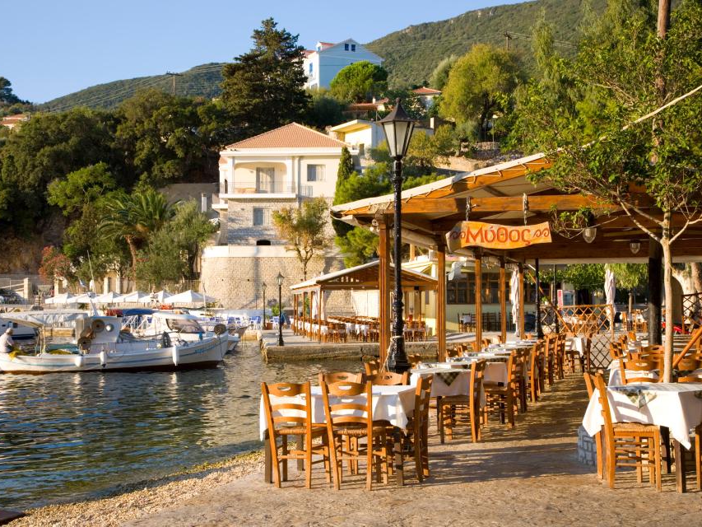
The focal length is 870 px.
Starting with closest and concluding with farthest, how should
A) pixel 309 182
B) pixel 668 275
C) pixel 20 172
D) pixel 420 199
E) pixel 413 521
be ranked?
pixel 413 521, pixel 668 275, pixel 420 199, pixel 309 182, pixel 20 172

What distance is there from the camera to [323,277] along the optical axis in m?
29.9

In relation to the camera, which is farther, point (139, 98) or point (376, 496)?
point (139, 98)

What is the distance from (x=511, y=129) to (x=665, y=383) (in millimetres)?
4213

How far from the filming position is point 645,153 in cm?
902

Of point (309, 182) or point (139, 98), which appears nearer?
point (309, 182)

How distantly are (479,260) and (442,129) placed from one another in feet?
187

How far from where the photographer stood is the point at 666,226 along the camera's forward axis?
846 centimetres

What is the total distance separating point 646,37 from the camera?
10534mm

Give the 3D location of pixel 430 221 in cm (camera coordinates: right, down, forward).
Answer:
(119, -62, 1297)

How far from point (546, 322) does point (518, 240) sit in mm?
23573

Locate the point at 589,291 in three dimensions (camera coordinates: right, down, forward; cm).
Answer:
(1247, 144, 4566)

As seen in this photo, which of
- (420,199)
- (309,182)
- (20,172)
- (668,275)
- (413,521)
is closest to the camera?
(413,521)

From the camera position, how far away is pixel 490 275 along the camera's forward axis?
1492 inches

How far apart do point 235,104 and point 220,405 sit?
5710 cm

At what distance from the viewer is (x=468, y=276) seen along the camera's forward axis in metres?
37.3

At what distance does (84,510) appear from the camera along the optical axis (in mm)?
7753

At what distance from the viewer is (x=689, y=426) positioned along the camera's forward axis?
6709mm

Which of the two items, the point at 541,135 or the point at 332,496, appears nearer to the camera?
the point at 332,496

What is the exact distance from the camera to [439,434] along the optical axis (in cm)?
974

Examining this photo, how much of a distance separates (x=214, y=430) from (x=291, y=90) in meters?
62.6

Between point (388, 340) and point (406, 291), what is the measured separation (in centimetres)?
2083

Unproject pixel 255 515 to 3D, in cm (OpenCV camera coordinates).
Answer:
(-72, 190, 655)
